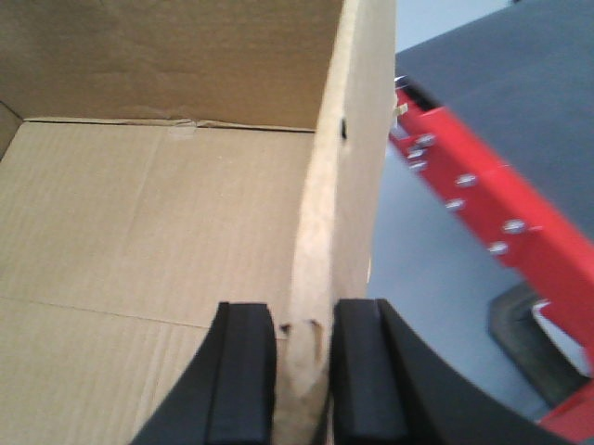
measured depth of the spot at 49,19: 11.2 in
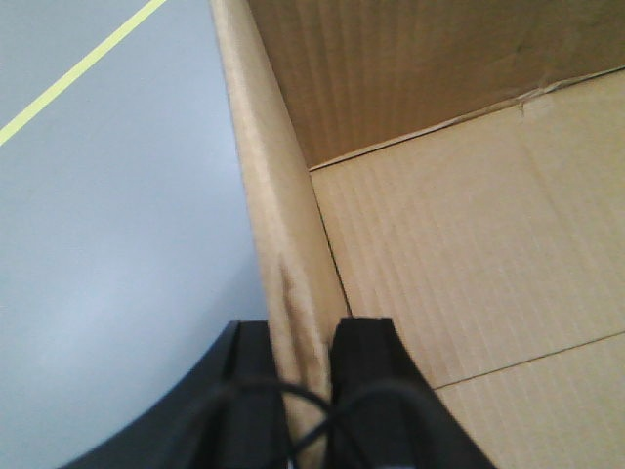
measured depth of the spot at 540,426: 10.2 in
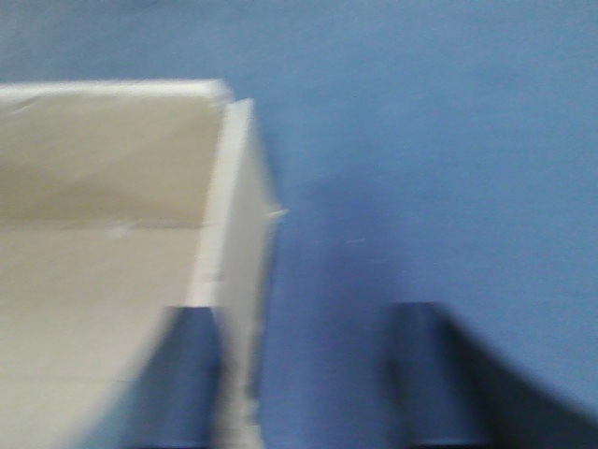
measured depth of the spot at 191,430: 2.8 in
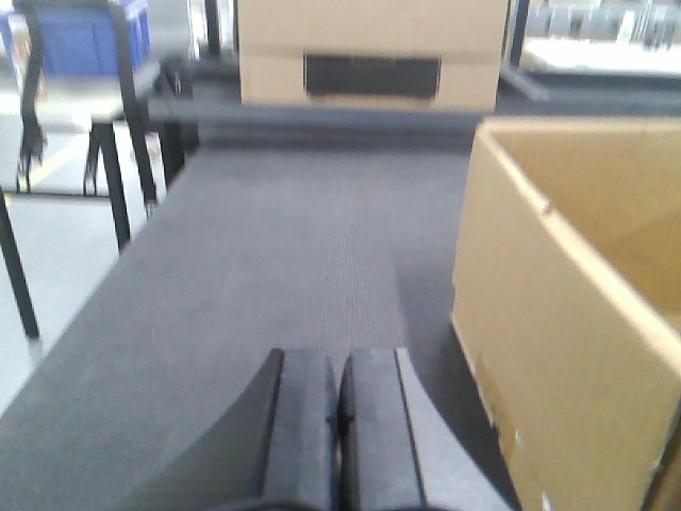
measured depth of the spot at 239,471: 2.7 in
